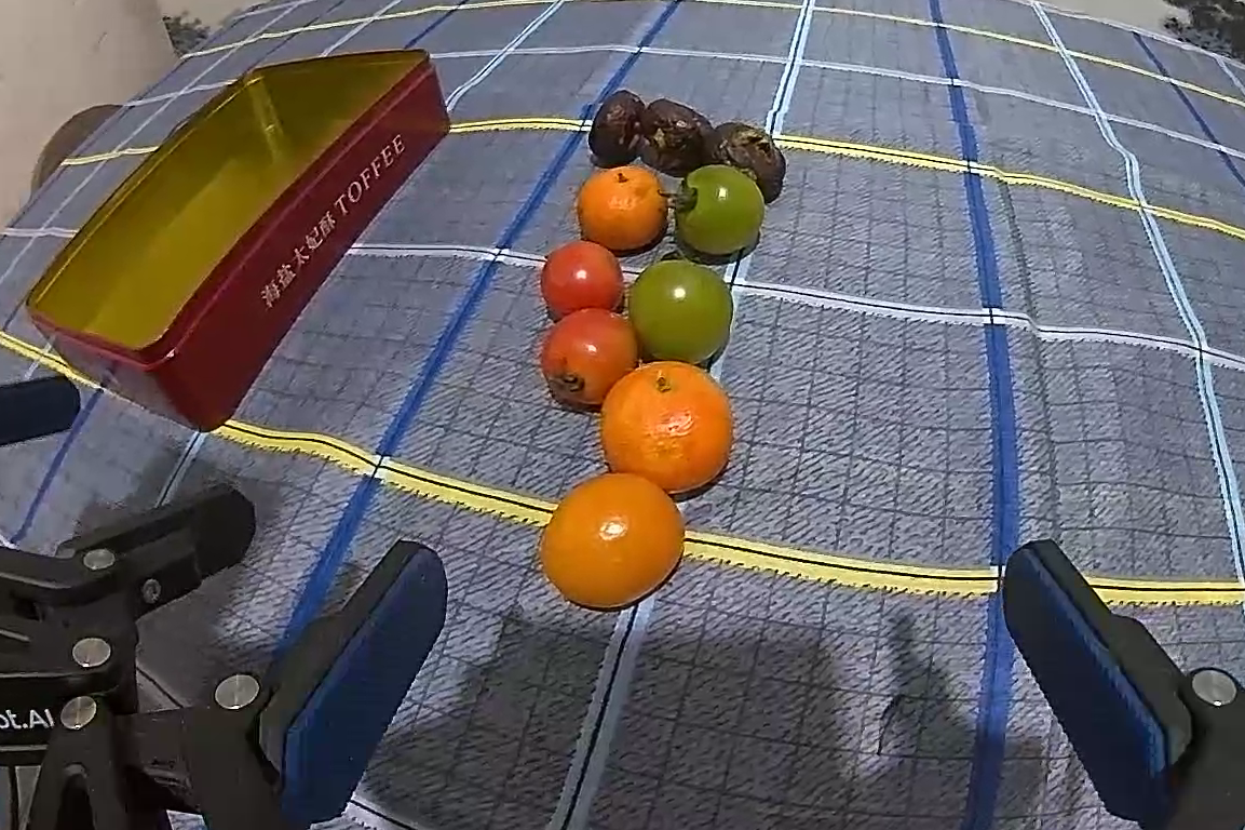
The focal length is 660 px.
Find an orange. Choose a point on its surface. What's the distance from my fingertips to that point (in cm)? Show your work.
Where the fingertips would meet: at (728, 536), depth ≈ 12.9 cm
Orange: at (611, 538), depth ≈ 16.3 cm
Forward = object depth - fingertip depth = 16.3 - 12.9 = 3.4 cm
Right of the fingertips ≈ -2.9 cm
Down from the fingertips ≈ 1.1 cm
Distance = sqrt(forward^2 + right^2 + down^2) = sqrt(3.4^2 + (-2.9)^2 + 1.1^2) = 4.6 cm
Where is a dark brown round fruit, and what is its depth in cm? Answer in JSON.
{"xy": [672, 129], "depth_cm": 29.1}
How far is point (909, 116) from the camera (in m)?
0.354
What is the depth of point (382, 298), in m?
0.262
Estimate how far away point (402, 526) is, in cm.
19.5
